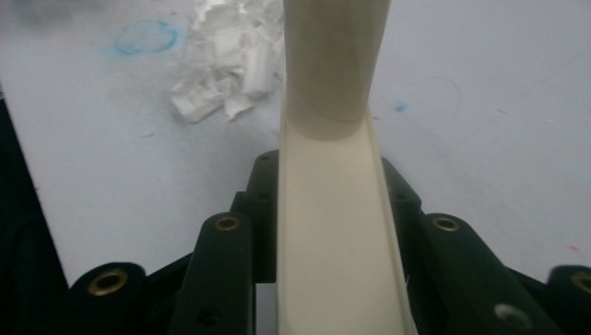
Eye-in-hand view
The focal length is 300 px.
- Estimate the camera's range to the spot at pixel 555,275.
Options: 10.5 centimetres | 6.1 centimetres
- 6.1 centimetres
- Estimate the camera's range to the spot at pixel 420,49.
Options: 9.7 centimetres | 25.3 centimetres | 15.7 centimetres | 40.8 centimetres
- 25.3 centimetres
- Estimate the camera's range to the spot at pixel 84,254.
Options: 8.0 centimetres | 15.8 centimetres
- 15.8 centimetres
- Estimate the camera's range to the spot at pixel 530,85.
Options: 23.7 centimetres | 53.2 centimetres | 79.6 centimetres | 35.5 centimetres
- 23.7 centimetres
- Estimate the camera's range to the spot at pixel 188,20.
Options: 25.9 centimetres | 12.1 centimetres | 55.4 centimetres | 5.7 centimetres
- 25.9 centimetres
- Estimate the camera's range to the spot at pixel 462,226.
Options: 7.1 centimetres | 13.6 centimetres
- 7.1 centimetres
